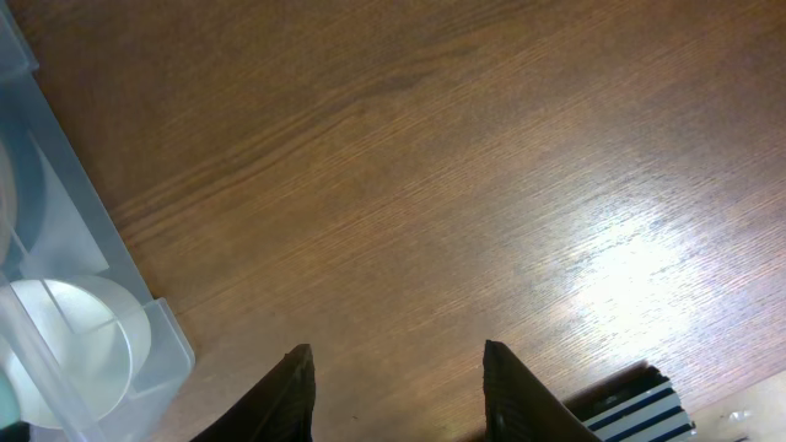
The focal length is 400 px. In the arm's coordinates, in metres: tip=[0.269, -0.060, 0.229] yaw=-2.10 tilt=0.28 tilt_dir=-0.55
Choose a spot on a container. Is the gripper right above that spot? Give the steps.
Container: at (96, 355)
Spot straight below the gripper: (389, 219)
Error right in the picture ≈ -0.227 m
Error up in the picture ≈ -0.103 m
Picture right, in the arm's axes = (cos(yaw), sin(yaw)) = (cos(-2.10), sin(-2.10)) = (-0.505, -0.863)
Picture up, in the arm's axes = (-sin(yaw), cos(yaw)) = (0.863, -0.505)
Move = error right * picture right + error up * picture up = -0.227 * (-0.505, -0.863) + (-0.103) * (0.863, -0.505) = (0.026, 0.248) m
Target = tip + move = (0.269, -0.060) + (0.026, 0.248) = (0.295, 0.188) m
Length of the move = sqrt(0.026^2 + 0.248^2) = 0.249 m
Lined up (within 0.02 m)? 0.249 >= 0.02, so no
